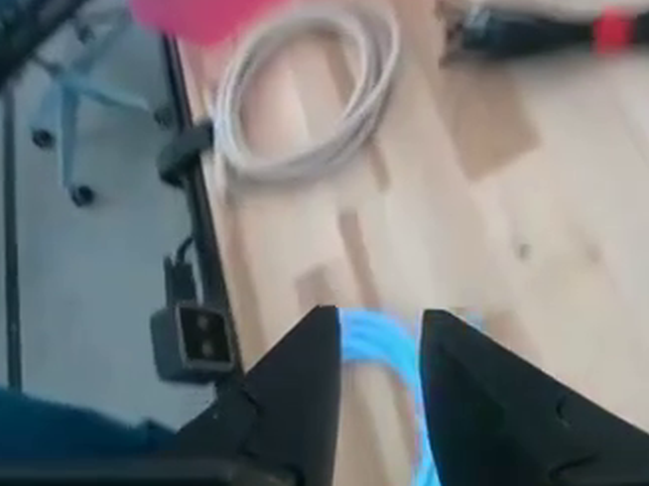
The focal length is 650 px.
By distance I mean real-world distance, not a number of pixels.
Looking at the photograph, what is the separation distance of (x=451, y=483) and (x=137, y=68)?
2304 mm

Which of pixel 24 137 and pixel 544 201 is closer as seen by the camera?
pixel 544 201

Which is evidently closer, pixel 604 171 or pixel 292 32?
pixel 604 171

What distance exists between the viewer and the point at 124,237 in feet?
6.828

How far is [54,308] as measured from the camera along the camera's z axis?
218.9 cm

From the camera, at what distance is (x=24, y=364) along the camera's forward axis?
86.68 inches

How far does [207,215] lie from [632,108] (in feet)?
0.991

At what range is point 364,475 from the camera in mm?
367

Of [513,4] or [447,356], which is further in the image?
[513,4]

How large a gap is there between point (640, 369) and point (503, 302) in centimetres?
7.4

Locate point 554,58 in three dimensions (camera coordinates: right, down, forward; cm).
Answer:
(13.1, -10.5, 36.3)

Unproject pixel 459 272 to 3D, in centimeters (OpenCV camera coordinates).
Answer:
(7.6, 1.7, 36.5)

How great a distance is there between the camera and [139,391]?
186.2 cm

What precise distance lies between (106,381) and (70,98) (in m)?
1.058

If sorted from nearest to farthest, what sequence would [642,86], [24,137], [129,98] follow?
[642,86], [129,98], [24,137]

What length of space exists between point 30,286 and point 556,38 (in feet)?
7.574

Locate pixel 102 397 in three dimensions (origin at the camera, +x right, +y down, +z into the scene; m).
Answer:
(-0.670, 0.465, 1.941)

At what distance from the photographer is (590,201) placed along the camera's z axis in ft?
1.091

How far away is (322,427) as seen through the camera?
0.253 feet

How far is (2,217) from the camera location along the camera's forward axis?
2538 millimetres

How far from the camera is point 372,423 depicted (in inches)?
14.65

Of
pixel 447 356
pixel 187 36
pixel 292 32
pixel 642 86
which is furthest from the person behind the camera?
pixel 187 36
